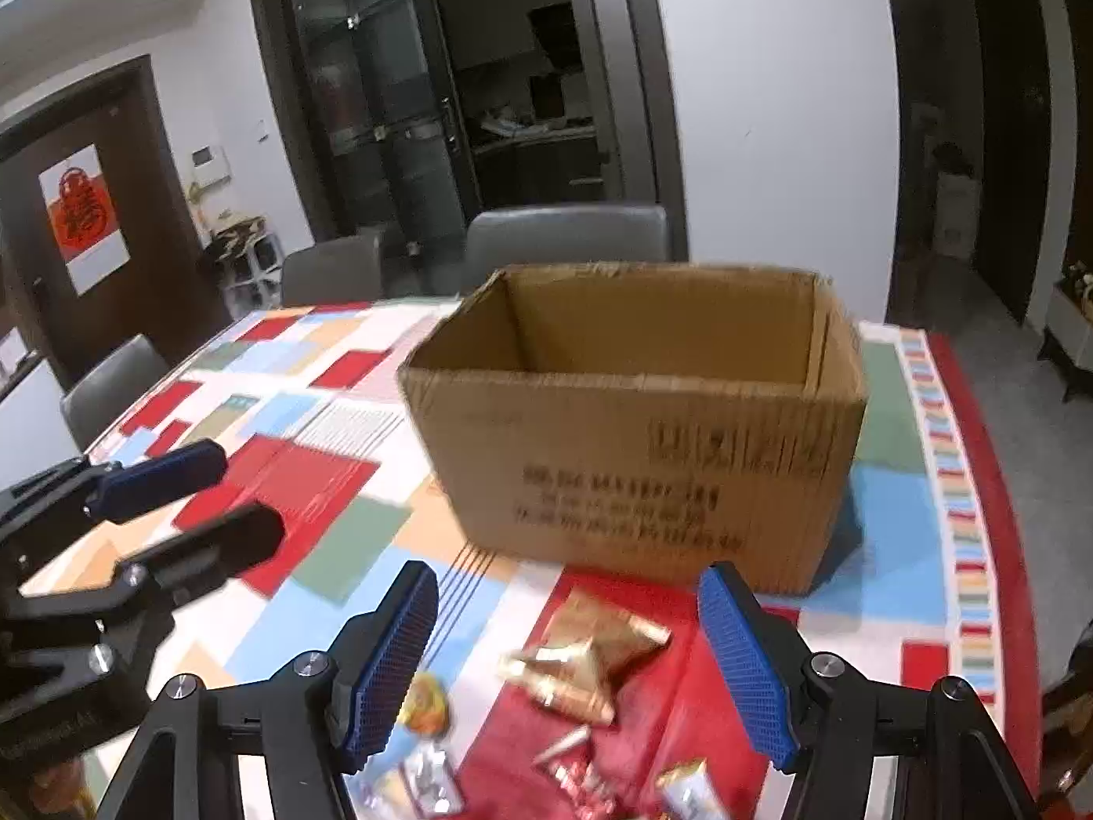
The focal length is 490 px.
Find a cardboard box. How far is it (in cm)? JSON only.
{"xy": [654, 422], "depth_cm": 20.6}
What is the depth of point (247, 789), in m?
0.201
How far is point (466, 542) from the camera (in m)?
0.351
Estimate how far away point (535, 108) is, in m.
3.244
